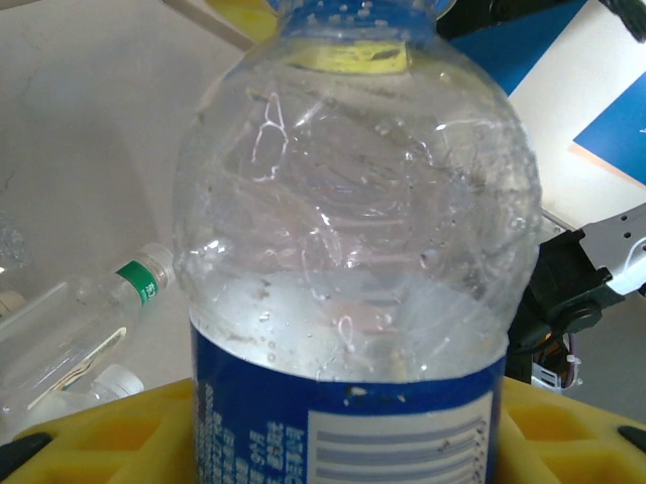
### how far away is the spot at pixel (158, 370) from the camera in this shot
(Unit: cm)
32.2

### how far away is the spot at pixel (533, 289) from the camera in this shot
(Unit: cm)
41.2

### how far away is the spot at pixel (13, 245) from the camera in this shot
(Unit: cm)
32.7

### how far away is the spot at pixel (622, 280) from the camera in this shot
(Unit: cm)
36.0

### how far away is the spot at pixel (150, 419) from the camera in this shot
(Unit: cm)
7.0

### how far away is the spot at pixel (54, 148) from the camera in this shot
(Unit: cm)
41.2

